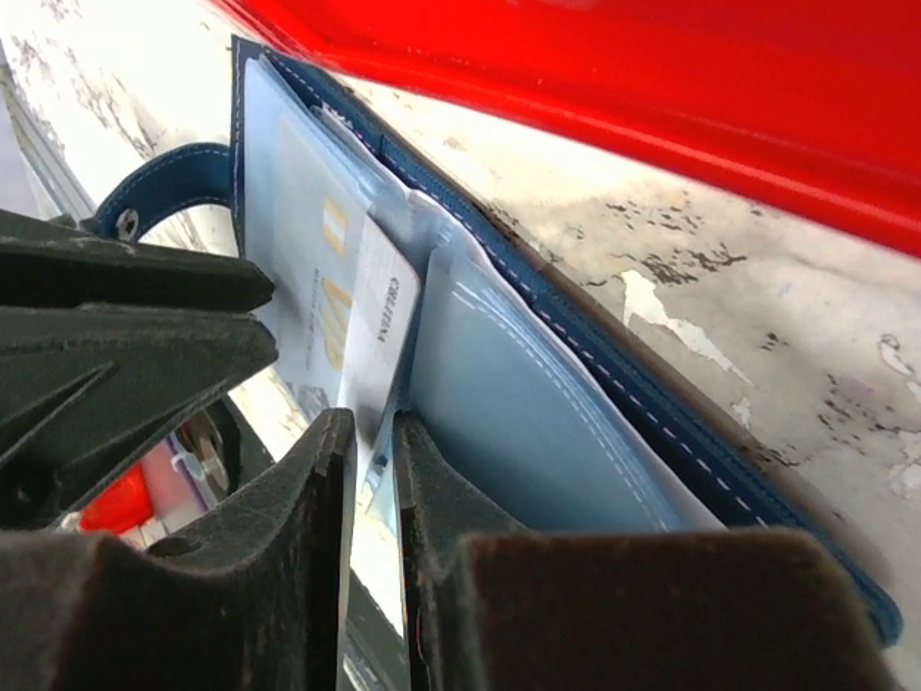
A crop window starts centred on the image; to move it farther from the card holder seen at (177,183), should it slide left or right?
right
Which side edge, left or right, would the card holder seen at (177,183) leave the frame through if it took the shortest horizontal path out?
left
